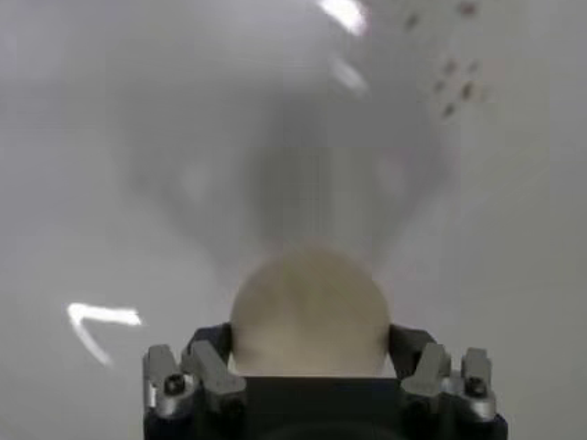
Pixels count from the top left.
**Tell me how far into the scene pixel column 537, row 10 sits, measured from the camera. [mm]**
326 millimetres

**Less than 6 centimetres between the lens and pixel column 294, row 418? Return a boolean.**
False

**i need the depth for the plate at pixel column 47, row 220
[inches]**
10.3 inches

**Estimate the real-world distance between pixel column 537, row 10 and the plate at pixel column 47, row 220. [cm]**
35.2 centimetres

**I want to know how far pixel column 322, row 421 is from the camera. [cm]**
14.3 centimetres

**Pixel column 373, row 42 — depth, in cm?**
29.3 centimetres

